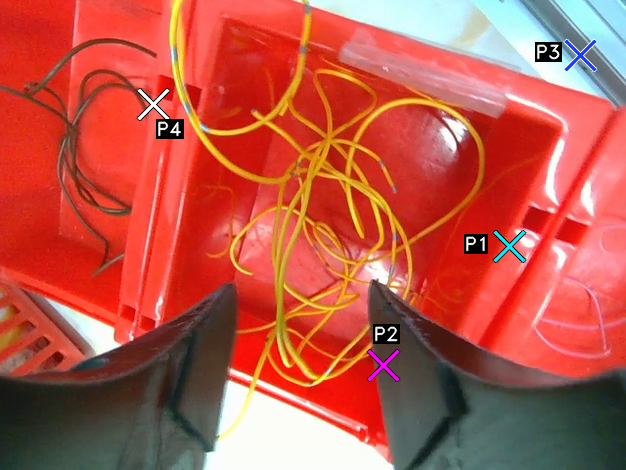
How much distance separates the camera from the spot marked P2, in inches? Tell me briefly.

The camera is 4.2 inches from the spot marked P2.

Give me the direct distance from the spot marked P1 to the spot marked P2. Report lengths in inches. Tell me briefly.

The distance is about 2.0 inches.

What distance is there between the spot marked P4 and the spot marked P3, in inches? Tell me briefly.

It comes to 7.1 inches.

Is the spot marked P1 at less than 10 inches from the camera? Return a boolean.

True

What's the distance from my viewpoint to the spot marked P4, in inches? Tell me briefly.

It's about 4.9 inches away.

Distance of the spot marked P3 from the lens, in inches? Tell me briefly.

Around 6.6 inches.

